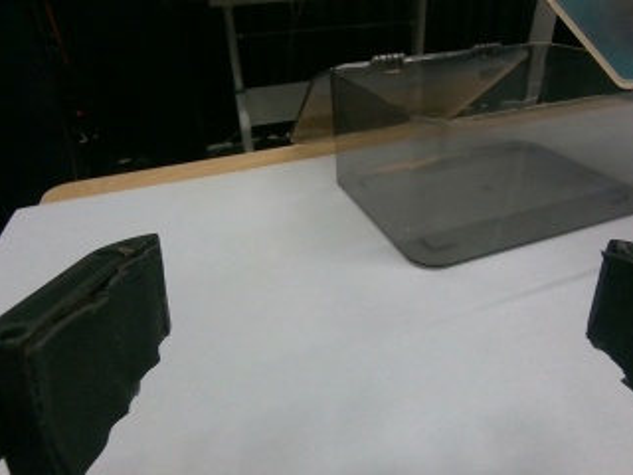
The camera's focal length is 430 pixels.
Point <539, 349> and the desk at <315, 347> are 116 mm apart.
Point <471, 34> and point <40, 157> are 1822 mm apart.
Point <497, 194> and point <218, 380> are 193 mm apart.
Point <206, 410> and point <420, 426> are 98 mm apart.
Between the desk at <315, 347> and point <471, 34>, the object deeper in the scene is point <471, 34>.
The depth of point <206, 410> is 201 mm.
